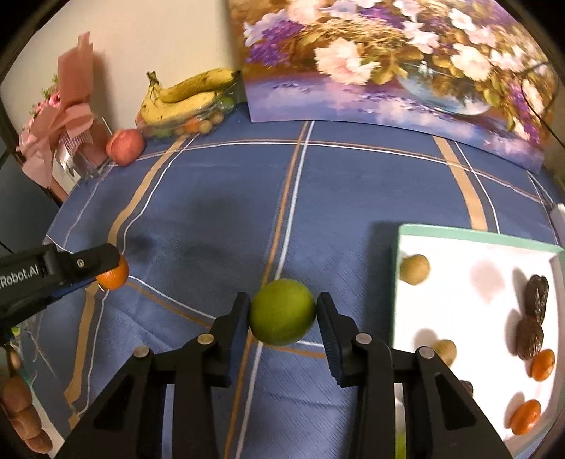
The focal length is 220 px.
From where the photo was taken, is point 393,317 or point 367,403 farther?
point 393,317

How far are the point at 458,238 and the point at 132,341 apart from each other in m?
0.318

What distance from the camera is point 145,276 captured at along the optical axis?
195mm

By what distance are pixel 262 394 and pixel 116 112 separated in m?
0.687

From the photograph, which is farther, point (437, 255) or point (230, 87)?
point (230, 87)

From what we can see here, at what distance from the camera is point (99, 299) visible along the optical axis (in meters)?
0.190

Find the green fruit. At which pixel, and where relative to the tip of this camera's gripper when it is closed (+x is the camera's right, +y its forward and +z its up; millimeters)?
(282, 311), offset (-1, -26, 2)

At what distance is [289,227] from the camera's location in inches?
7.70

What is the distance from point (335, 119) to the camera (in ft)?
0.906

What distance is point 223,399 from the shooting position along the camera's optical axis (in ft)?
0.428

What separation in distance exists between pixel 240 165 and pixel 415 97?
0.872 ft

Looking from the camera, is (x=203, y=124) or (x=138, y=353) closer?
(x=138, y=353)

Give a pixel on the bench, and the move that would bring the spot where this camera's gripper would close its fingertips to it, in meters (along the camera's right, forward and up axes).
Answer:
(353,183), offset (0.072, 0.079, 0.097)

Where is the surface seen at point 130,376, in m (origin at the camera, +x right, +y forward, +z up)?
(-0.053, 0.051, -0.047)

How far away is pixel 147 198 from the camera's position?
0.256 metres

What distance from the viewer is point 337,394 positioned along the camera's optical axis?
0.402ft

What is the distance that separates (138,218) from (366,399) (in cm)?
29.8

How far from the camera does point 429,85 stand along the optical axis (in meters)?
0.188

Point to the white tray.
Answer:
(469, 268)

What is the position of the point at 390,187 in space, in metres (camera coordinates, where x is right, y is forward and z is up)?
(0.112, 0.199, 0.056)
